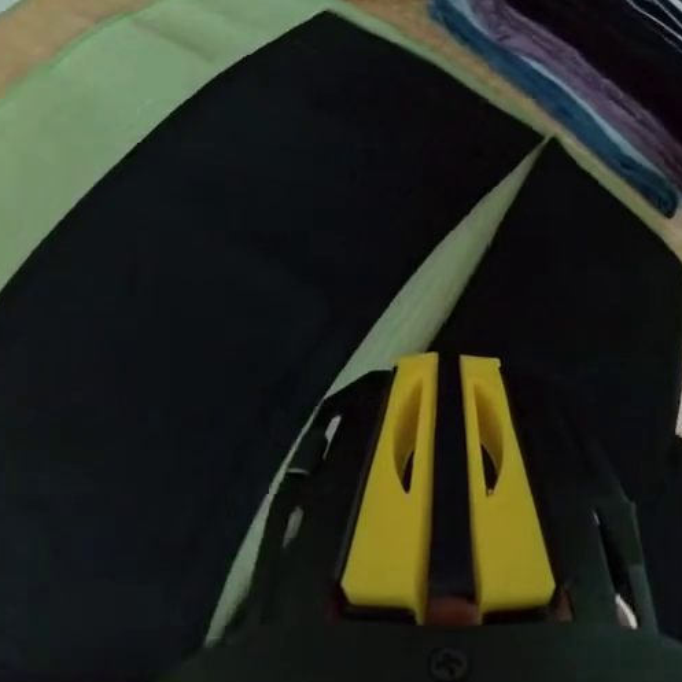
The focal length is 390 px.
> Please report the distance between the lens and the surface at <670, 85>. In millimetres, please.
296
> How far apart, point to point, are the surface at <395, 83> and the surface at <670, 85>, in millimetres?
342
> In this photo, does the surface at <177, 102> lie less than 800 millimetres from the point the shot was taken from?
Yes
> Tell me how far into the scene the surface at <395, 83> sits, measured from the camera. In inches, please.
14.9
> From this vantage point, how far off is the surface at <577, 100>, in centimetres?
38.3
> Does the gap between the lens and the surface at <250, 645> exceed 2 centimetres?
Yes
